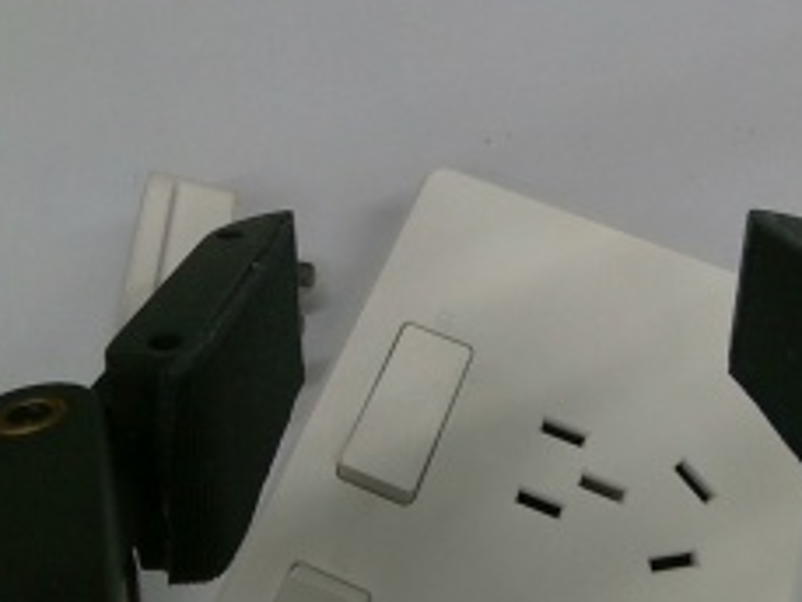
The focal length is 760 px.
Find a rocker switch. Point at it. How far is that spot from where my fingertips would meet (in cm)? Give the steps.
Where the fingertips would meet: pixel (537, 273), depth ≈ 11.2 cm
Rocker switch: pixel (408, 407), depth ≈ 13.2 cm
Forward = object depth - fingertip depth = 13.2 - 11.2 = 2.0 cm
Right of the fingertips ≈ -2.1 cm
Down from the fingertips ≈ 2.4 cm
Straight-line distance = √(forward² + right² + down²) = √(2.0² + (-2.1)² + 2.4²) = 3.8 cm
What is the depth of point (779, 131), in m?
0.188
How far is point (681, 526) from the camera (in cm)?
12.5
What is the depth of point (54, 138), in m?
0.182
